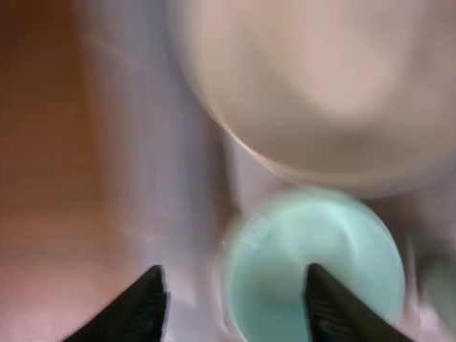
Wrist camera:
<question>Compute the lateral displacement of the teal bowl at (314, 226) from the center of the fingertips.</question>
<answer>Right by 55 millimetres</answer>
<question>From the fingertips, how far forward (along the gripper axis) is the teal bowl at (314, 226)?</question>
<answer>108 millimetres</answer>
